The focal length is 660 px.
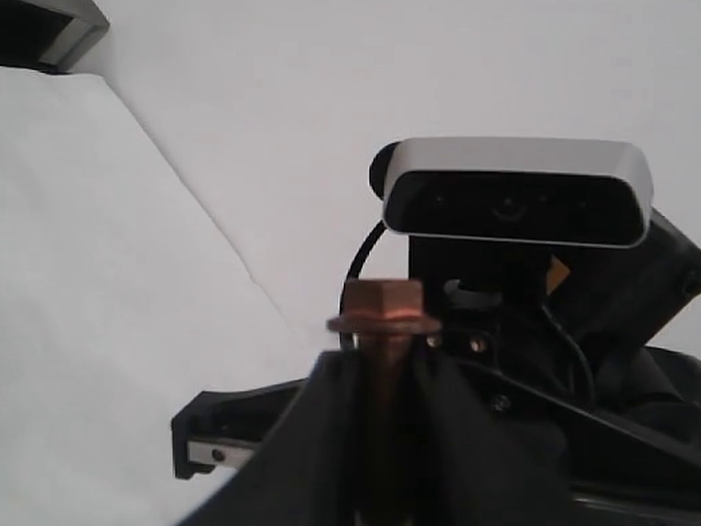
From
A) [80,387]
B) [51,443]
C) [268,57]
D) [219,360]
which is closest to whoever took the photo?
[51,443]

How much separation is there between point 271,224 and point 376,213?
12.7 cm

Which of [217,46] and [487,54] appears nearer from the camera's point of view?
[487,54]

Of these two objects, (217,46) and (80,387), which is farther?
(217,46)

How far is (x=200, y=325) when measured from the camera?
640mm

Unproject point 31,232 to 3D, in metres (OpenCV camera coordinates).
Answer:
(-0.248, -0.024, 0.533)

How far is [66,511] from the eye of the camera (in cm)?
40.9

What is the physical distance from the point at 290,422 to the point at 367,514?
0.028 m

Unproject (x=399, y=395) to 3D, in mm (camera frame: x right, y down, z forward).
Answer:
(8, 21, 109)

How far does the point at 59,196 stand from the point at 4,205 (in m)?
0.066

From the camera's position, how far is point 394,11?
0.686 meters

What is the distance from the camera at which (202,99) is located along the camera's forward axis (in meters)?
0.768

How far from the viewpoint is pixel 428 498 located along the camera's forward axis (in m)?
0.094

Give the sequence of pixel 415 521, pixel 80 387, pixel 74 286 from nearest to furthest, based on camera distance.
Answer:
pixel 415 521 → pixel 80 387 → pixel 74 286

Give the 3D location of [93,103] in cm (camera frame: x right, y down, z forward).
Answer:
(-28.3, -17.7, 74.0)

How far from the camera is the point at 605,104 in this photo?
0.651 metres

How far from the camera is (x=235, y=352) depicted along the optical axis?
0.660 metres

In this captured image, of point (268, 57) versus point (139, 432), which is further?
point (268, 57)

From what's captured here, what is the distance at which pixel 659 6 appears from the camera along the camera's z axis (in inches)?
24.31

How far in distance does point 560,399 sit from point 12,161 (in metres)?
0.535

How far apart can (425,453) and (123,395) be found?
452 millimetres

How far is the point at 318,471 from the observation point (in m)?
0.080
